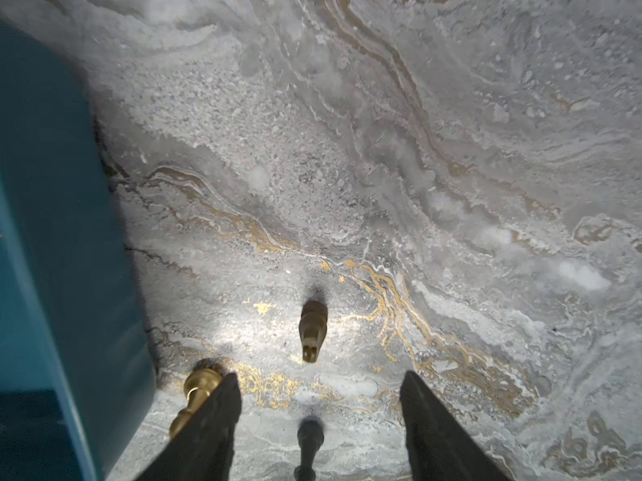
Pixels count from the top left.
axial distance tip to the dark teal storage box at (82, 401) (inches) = 0.3
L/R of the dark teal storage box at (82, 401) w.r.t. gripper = left
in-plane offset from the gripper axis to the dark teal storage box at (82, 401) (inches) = left by 4.0, then down by 0.8
